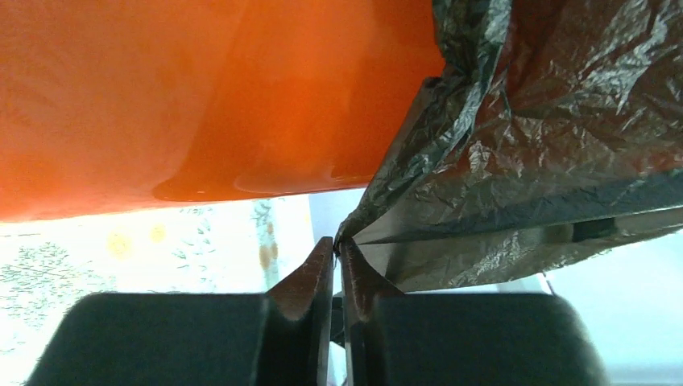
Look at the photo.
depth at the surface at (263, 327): 0.033 m
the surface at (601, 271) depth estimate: 0.688 m
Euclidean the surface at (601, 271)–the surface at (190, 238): 0.760 m
